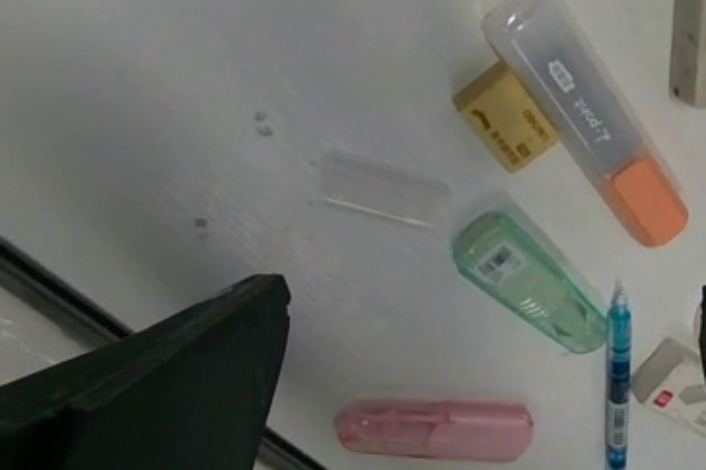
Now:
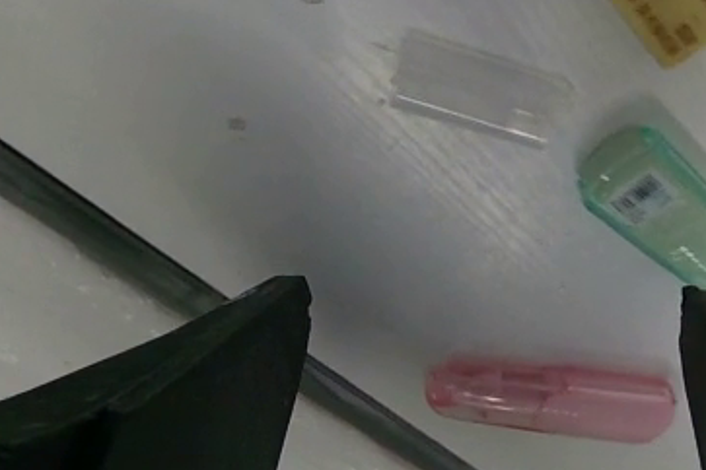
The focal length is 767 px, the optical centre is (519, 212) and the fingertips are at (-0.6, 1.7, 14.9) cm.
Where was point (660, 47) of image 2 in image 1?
[507, 159]
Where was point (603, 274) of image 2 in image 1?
[473, 325]
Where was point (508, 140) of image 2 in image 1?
[404, 226]
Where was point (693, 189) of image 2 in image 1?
[535, 255]
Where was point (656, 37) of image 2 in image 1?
[504, 153]
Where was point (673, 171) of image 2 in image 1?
[520, 243]
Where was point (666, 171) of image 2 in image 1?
[515, 243]
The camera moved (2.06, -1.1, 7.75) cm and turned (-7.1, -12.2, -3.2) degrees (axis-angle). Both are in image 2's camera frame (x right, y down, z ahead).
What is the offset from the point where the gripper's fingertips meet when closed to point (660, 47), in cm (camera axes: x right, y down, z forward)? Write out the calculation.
Match in image 1: (507, 159)
Lens distortion: small
Corrected for the turn = (507, 159) rotated by (7.1, 12.2, 3.2) degrees = (679, 64)
Disparity in x = 679 - 660 = 19 px
Pixels from centre = 679 - 519 = 160 px
Depth = (focal length * move right - pixels from centre * move ahead) / disparity = (767 * 2.06 - 160 * 7.75) / 19 = (1580.02 - 1240) / 19 = 340.02 / 19 = 17.9 cm
Right of the camera = (x - centre x) * depth / focal length = (660 - 519) * 17.9 / 767 = 3.3 cm
Down from the camera = (y - centre y) * depth / focal length = (47 - 212) * 17.9 / 767 = -3.9 cm
Offset = (right, down, depth) - fingertips = (3.3, -3.9, 17.9) - (-0.6, 1.7, 14.9) = (3.9, -5.6, 3.0) cm
Is that point where the fingertips would close? no
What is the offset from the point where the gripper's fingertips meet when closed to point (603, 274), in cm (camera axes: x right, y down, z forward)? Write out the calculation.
Match in image 1: (473, 325)
Lens distortion: small
Corrected for the turn = (473, 325) rotated by (7.1, 12.2, 3.2) degrees = (633, 231)
Disparity in y = 231 - 274 = -43 px
Pixels from centre = 231 - 212 = 19 px
Depth = (focal length * move down - pixels from centre * move ahead) / disparity = (767 * (-1.1) - 19 * 7.75) / (-43) = (-843.7 - 147.25) / (-43) = -990.95 / (-43) = 23.0 cm
Right of the camera = (x - centre x) * depth / focal length = (603 - 519) * 23.0 / 767 = 2.5 cm
Down from the camera = (y - centre y) * depth / focal length = (274 - 212) * 23.0 / 767 = 1.9 cm
Offset = (right, down, depth) - fingertips = (2.5, 1.9, 23.0) - (-0.6, 1.7, 14.9) = (3.1, 0.2, 8.1) cm
Is that point where the fingertips would close? no
